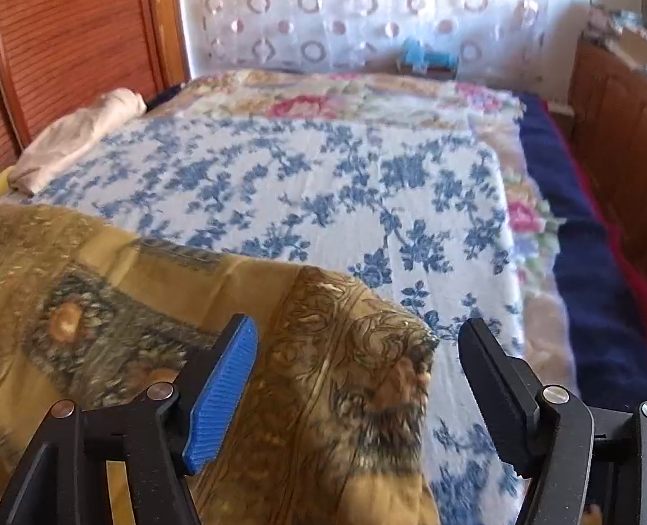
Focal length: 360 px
The distance from the camera to the surface at [499, 84] comes out to 1.74 m.
The camera sees the surface at [452, 101] at a depth of 1.14 m.
Relative to the camera, the surface at [590, 24] sits at a depth of 1.25 m.
Of the surface at [91, 407] and the surface at [291, 30], the camera is farther from the surface at [291, 30].
The surface at [291, 28] is at a depth of 1.83 m.
The Euclidean distance from the surface at [590, 24] to the surface at [91, 407] measures 2.36 m.
The vector from the surface at [567, 19] to the surface at [499, 84] has a length of 0.61 m.
From the lens, the surface at [567, 19] is about 1.33 m away.
